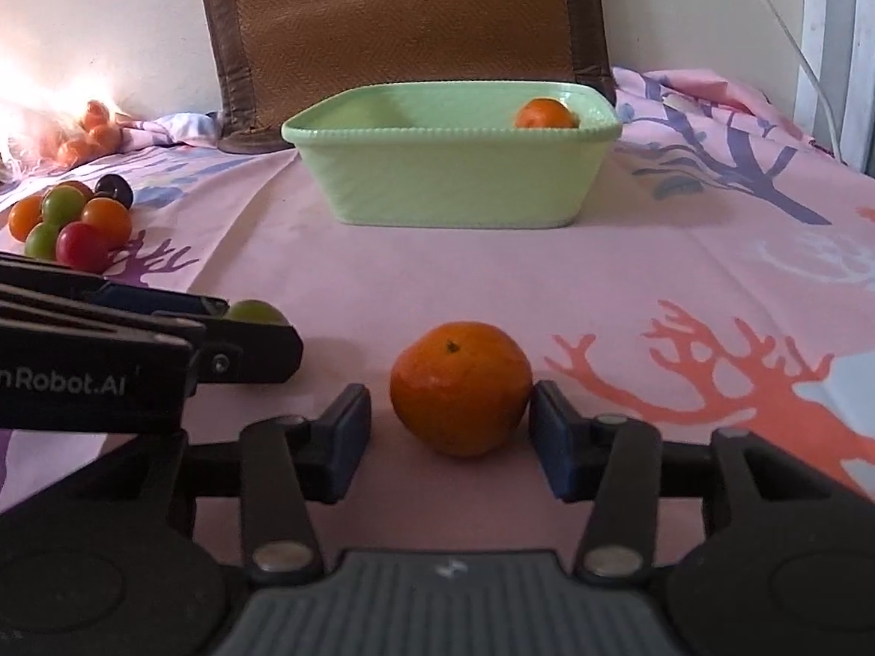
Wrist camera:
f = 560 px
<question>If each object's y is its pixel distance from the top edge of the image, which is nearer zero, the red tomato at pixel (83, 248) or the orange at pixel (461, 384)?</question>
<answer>the red tomato</answer>
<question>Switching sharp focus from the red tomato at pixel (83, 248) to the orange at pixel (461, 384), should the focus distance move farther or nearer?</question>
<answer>nearer</answer>
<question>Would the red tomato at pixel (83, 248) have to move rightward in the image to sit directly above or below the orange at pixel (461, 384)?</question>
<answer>yes</answer>
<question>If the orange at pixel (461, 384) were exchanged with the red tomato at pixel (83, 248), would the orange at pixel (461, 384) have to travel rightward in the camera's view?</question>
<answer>no</answer>
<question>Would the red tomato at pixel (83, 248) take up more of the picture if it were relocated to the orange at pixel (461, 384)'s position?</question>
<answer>yes</answer>
